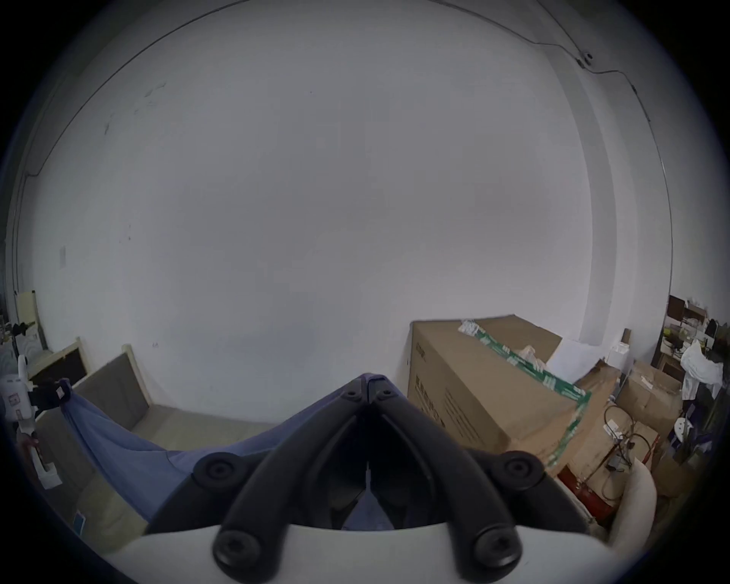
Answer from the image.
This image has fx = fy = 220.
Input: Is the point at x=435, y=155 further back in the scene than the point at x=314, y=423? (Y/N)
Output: Y
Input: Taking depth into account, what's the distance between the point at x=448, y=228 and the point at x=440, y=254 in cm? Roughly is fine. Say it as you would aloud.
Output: eleven centimetres
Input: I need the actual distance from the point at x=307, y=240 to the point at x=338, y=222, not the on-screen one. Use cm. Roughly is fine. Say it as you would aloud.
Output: thirteen centimetres
